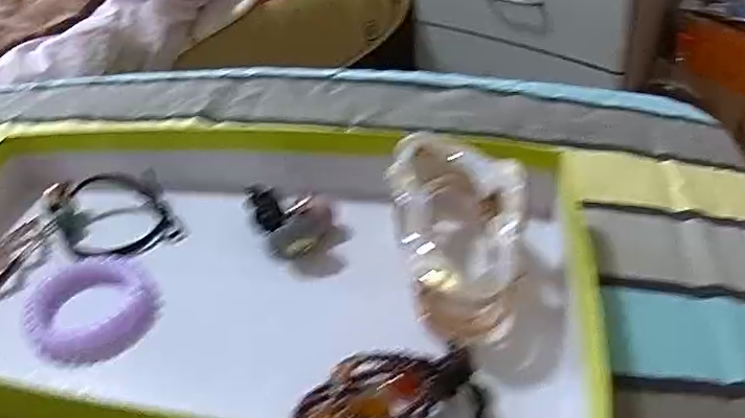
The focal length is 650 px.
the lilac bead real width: 2 inches.
